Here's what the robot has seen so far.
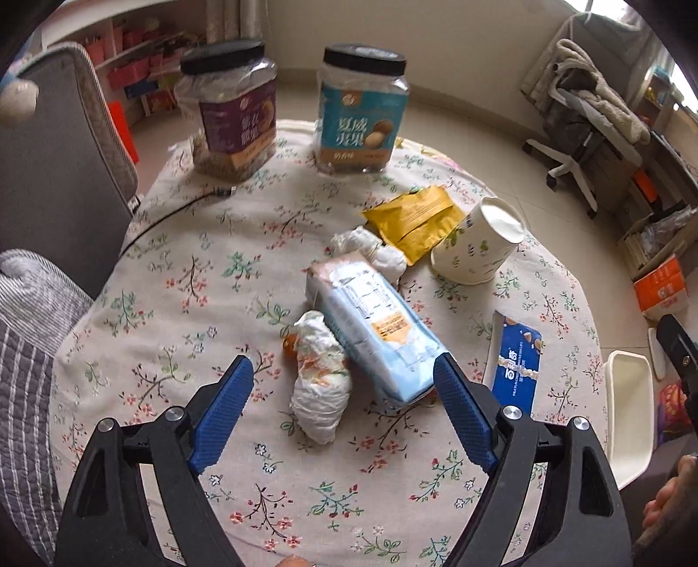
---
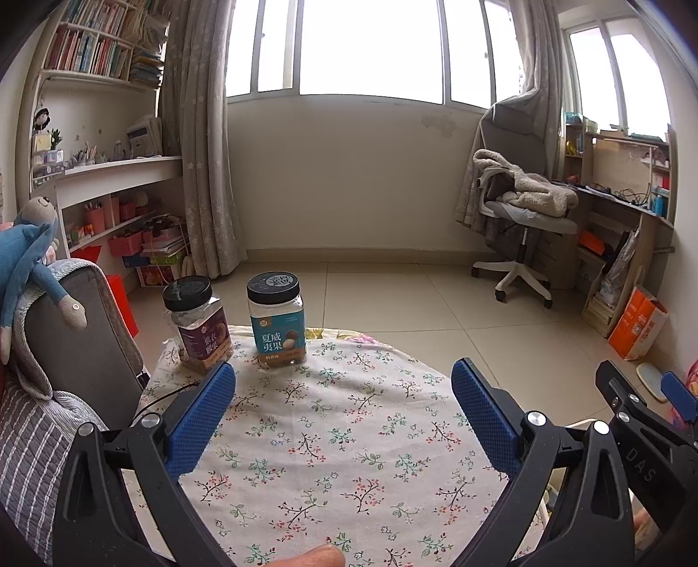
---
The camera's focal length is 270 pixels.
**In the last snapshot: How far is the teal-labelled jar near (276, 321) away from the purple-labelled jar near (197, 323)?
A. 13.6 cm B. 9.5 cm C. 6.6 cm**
A.

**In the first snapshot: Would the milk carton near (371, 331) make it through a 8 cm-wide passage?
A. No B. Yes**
B.

